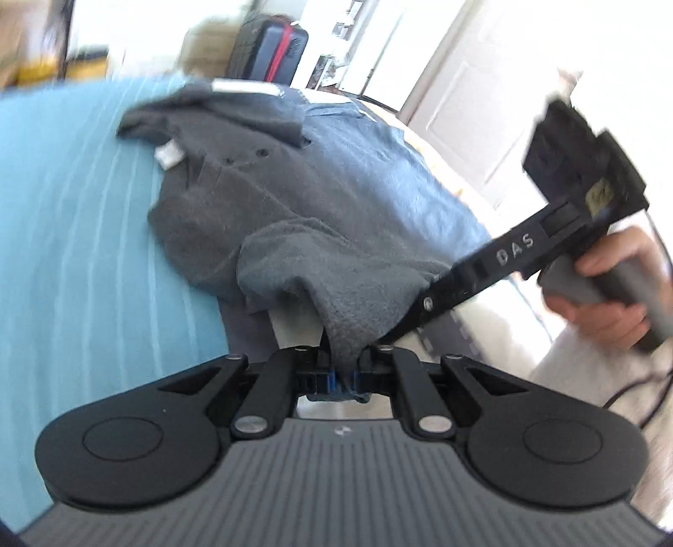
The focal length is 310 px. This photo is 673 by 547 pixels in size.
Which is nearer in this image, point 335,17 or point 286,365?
point 286,365

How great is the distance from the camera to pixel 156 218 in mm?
207

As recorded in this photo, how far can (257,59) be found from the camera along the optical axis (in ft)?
3.129

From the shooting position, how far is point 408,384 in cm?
7.8

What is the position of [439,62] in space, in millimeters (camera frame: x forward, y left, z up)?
(1589, -590, 1238)

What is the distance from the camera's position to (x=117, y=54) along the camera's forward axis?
40.41 inches

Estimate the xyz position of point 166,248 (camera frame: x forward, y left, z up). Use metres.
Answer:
(0.200, 0.126, 0.011)

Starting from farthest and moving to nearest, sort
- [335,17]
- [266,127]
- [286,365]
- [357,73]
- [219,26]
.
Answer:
[357,73]
[219,26]
[335,17]
[266,127]
[286,365]

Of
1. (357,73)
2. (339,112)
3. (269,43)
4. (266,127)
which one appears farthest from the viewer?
(357,73)

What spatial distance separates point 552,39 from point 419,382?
1.834m

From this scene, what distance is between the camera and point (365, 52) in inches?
89.79

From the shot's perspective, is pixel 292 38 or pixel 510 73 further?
pixel 510 73

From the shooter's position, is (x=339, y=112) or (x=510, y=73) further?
(x=510, y=73)

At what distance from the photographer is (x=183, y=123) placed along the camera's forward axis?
0.996ft

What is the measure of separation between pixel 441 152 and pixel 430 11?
5.304 ft

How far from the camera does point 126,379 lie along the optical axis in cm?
13.7

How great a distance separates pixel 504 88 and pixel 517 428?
178.1 centimetres

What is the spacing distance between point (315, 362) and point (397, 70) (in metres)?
3.014

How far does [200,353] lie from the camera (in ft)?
0.550

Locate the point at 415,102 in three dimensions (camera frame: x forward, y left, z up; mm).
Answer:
(1781, -459, 1020)

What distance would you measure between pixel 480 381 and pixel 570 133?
0.146m

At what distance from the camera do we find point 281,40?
3.045 feet

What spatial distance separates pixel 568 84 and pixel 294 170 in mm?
1571
